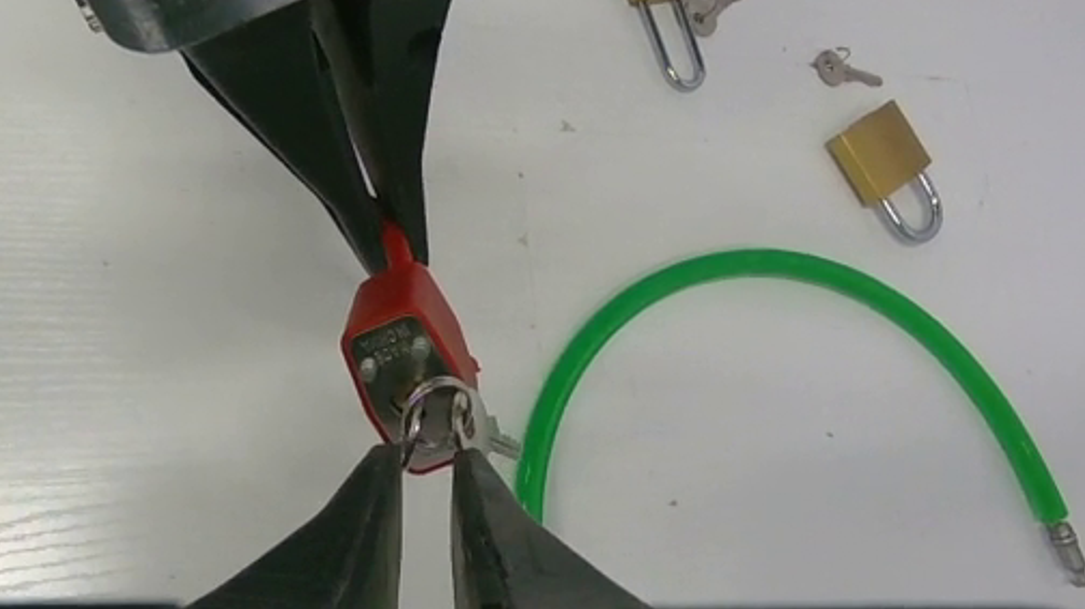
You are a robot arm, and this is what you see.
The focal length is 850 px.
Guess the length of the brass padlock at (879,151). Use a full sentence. In the real world, the longest dimension of the brass padlock at (879,151) is about 72 mm.
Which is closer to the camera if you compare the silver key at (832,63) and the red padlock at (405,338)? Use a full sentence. Of the silver key at (832,63) and the red padlock at (405,338), the camera is closer to the red padlock.
